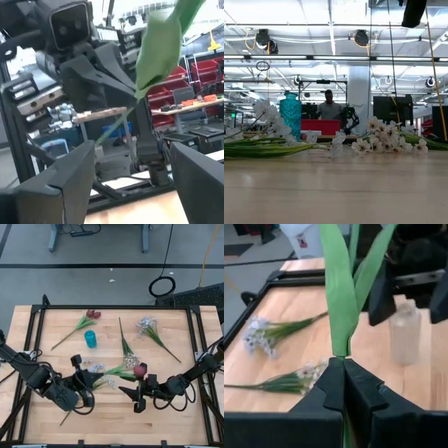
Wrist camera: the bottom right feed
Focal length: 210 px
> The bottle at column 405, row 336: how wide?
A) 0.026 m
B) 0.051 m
B)
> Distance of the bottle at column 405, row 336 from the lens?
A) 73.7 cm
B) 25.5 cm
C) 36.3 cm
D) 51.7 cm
C)
